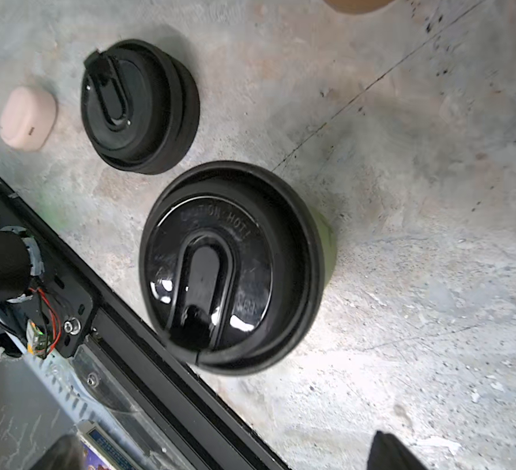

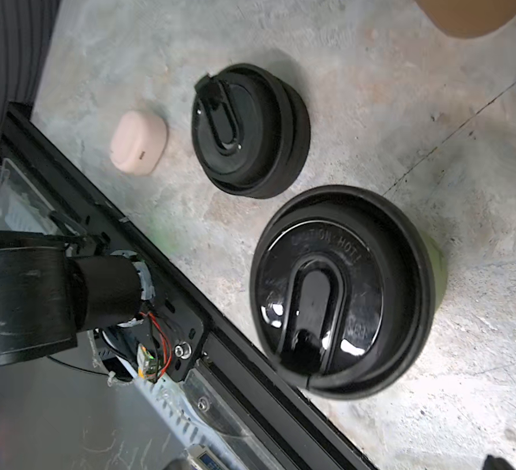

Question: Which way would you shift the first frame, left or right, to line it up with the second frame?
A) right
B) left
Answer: A)

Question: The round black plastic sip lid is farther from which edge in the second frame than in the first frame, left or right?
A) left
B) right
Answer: A)

